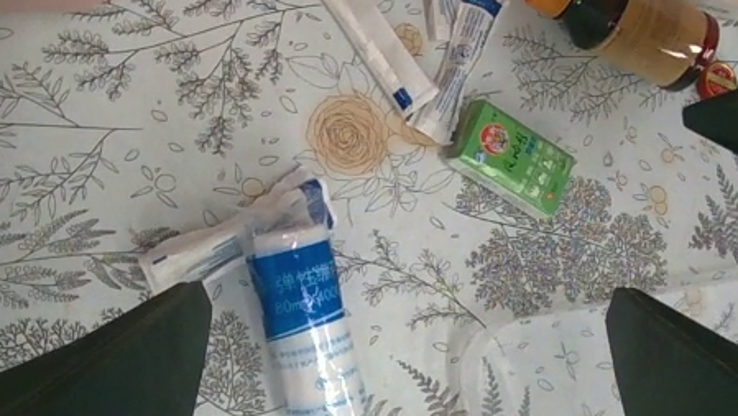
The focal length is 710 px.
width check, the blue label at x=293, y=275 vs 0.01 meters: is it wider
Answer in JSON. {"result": true}
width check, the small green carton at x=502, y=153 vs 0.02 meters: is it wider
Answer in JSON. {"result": true}
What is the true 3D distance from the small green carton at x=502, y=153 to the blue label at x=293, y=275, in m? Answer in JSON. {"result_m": 0.119}
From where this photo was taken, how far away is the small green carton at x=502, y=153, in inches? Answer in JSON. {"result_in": 13.3}
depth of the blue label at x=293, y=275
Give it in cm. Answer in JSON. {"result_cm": 28.1}
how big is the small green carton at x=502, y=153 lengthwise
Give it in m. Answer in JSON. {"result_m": 0.061}
